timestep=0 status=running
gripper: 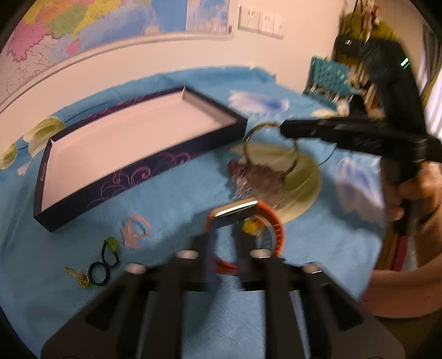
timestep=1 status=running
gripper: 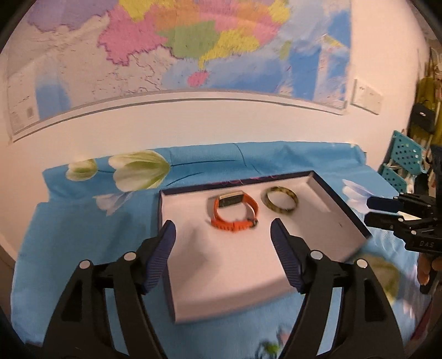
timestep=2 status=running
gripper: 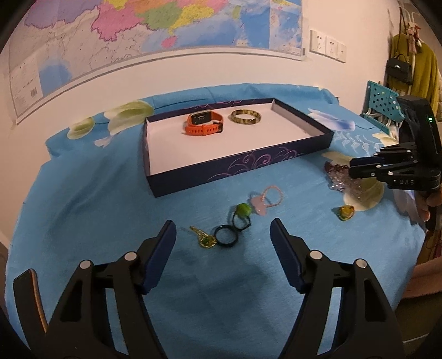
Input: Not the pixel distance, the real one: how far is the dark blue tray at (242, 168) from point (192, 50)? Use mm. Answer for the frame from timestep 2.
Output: 326 mm.
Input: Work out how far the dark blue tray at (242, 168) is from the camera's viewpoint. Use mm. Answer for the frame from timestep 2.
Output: 206 mm.
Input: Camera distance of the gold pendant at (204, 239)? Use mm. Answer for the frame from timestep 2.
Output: 142 mm.
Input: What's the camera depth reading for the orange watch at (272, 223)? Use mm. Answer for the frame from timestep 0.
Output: 138 mm.
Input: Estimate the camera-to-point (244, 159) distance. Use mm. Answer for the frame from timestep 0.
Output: 208 mm.
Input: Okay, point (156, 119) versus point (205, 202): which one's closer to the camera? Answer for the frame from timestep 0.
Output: Point (205, 202).
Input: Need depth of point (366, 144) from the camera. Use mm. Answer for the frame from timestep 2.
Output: 275 mm.
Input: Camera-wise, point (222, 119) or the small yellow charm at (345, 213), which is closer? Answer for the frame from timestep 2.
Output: The small yellow charm at (345, 213).
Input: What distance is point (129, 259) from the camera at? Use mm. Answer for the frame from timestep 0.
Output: 114 mm.
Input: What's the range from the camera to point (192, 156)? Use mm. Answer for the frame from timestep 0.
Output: 199 mm.
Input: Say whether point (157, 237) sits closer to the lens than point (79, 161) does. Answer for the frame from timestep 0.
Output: Yes.
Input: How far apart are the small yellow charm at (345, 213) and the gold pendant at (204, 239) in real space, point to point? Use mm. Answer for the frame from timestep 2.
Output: 154 mm.
